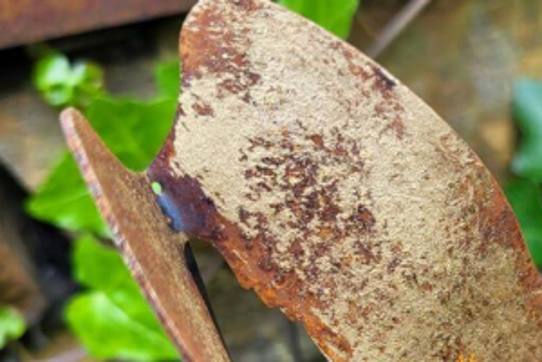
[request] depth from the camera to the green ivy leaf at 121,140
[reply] Roughly 27.6 cm from the viewpoint.
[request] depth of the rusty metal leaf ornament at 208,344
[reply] Roughly 16.1 cm from the viewpoint.
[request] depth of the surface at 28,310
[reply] Roughly 32.5 cm from the viewpoint.
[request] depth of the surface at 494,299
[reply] Roughly 17.9 cm from the viewpoint.
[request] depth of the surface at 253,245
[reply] Roughly 17.3 cm from the viewpoint.
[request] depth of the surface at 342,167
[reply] Roughly 17.3 cm from the viewpoint.
